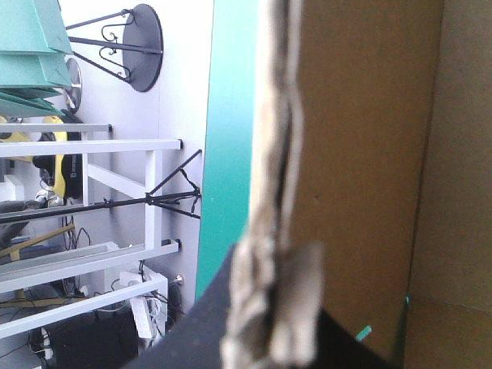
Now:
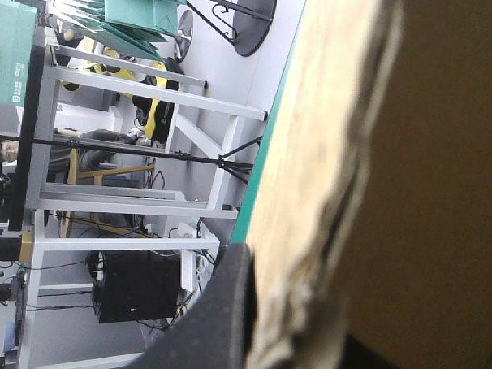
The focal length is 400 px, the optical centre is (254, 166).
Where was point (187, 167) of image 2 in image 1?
[111, 215]
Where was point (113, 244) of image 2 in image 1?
[55, 315]
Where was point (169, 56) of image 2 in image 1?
[62, 108]
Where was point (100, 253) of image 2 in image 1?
[42, 329]
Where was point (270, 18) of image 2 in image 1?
[161, 50]
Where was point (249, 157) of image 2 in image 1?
[176, 187]
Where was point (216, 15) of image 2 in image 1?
[104, 58]
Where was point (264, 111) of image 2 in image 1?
[178, 140]
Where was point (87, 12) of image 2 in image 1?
out of view
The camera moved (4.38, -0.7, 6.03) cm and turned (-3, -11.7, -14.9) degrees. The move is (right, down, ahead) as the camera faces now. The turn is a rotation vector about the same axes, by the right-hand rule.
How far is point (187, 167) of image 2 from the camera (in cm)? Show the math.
Match in image 1: (111, 215)
Lens distortion: small
Without the rotation = (111, 215) rotated by (3, 11.7, 14.9) degrees = (193, 166)
Shift in x = 193 − 187 = 6 px, too small to triangulate
Estimated depth ≈ 302.1 cm
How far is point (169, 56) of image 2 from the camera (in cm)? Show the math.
Match in image 1: (62, 108)
Lens distortion: small
Without the rotation = (62, 108) rotated by (3, 11.7, 14.9) degrees = (175, 57)
Shift in x = 175 − 169 = 6 px, too small to triangulate
Estimated depth ≈ 356.4 cm
